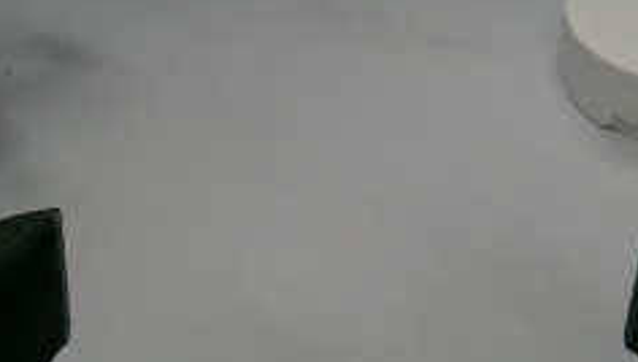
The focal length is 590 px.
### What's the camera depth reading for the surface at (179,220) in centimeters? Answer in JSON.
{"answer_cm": 24.1}

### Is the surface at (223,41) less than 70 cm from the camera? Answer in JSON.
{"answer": true}

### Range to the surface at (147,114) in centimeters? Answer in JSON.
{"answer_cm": 29.9}

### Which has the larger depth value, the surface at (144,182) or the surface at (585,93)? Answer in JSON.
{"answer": "surface at (144,182)"}

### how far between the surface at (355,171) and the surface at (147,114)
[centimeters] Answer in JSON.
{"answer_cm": 12.7}

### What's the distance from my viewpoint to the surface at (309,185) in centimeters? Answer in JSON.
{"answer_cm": 23.2}

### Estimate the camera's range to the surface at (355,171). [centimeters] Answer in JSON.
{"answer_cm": 23.0}

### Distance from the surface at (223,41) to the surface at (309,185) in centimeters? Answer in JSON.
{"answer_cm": 13.0}

